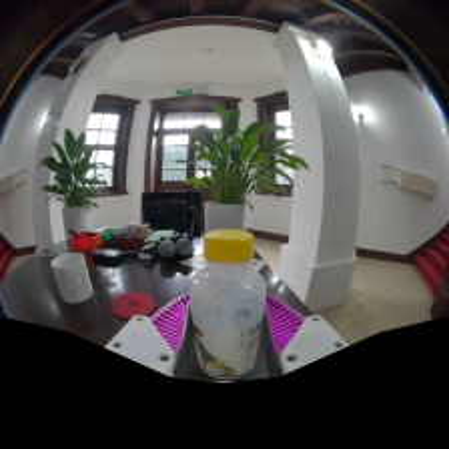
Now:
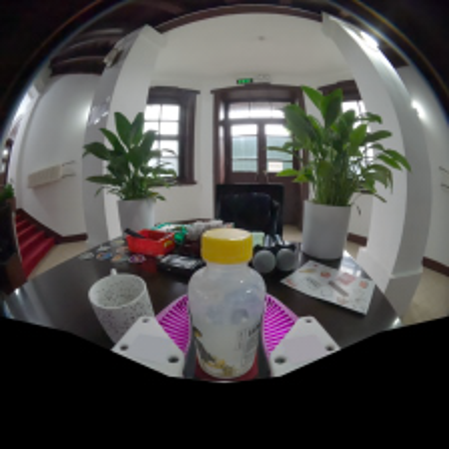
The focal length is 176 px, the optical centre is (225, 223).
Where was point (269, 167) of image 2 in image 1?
[197, 176]
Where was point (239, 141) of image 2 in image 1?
[170, 151]
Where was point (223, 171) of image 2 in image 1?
[153, 181]
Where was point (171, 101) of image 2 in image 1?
[112, 110]
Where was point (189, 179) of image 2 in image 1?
[121, 189]
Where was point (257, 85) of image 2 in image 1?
[194, 95]
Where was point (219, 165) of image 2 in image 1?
[150, 175]
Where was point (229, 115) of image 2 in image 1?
[164, 125]
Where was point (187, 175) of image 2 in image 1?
[119, 185]
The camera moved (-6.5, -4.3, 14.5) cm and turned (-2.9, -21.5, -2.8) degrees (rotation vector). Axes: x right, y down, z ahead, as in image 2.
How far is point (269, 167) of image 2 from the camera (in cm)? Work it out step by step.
In image 1: (197, 176)
Lens distortion: small
Corrected for the turn = (197, 176) rotated by (2.9, 21.5, 2.8) degrees = (267, 166)
Shift in x = 267 - 269 = -2 px, too small to triangulate
Depth ≈ 337.8 cm
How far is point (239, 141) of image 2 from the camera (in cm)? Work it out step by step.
In image 1: (170, 151)
Lens distortion: too large to triangulate
Depth ≈ 341.8 cm
